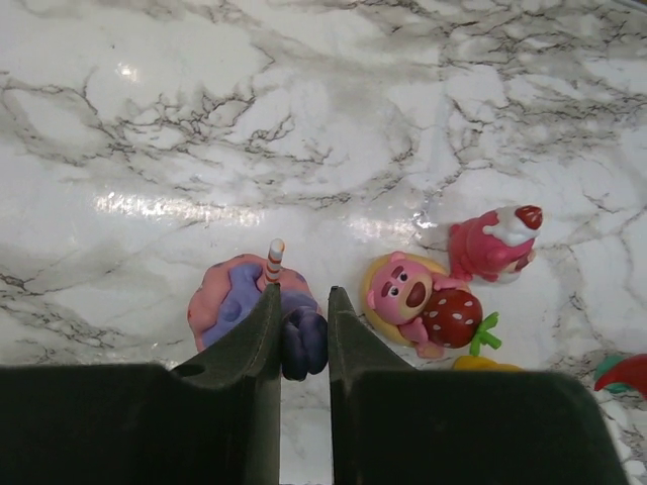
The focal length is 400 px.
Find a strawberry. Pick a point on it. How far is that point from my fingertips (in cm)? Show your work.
Where the fingertips would meet: pixel (309, 297), depth: about 14.9 cm
Strawberry: pixel (452, 318), depth: about 19.5 cm
Ahead = object depth - fingertip depth = 19.5 - 14.9 = 4.6 cm
Right of the fingertips: about 6.9 cm
Down from the fingertips: about 1.6 cm
Distance = sqrt(ahead^2 + right^2 + down^2) = sqrt(4.6^2 + 6.9^2 + 1.6^2) = 8.4 cm
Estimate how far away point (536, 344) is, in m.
0.257
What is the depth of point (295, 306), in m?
0.136
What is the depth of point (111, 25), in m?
0.228
